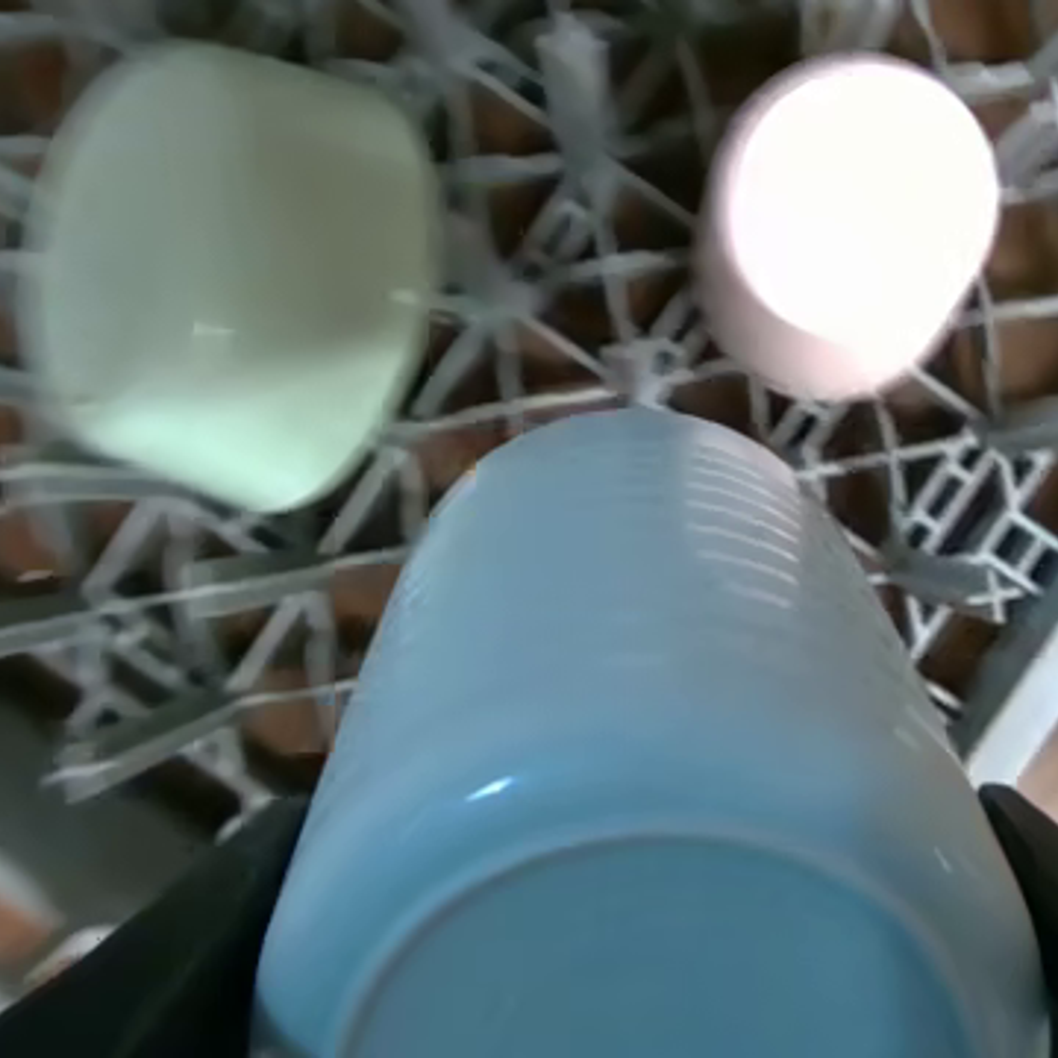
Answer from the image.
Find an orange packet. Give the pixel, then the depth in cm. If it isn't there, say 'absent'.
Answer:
absent
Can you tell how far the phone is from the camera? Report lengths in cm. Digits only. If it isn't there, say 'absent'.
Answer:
absent
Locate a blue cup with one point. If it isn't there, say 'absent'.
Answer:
(650, 733)
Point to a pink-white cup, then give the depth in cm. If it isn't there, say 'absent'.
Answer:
(850, 218), 19.7 cm
